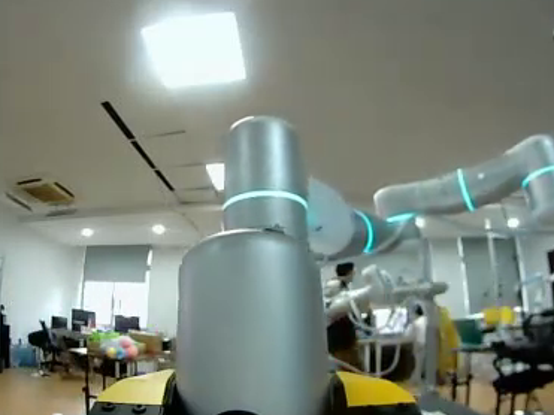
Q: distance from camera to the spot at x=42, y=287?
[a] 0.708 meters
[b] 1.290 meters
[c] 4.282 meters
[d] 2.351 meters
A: [c] 4.282 meters
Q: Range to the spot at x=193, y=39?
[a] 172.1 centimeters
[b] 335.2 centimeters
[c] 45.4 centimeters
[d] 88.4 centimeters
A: [a] 172.1 centimeters
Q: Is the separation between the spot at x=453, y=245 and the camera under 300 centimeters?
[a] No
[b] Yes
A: [a] No
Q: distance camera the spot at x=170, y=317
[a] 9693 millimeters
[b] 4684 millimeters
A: [b] 4684 millimeters
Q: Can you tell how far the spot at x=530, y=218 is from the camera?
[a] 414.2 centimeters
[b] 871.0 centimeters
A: [a] 414.2 centimeters
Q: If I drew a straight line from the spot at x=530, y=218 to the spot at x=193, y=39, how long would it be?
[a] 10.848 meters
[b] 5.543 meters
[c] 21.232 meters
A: [b] 5.543 meters
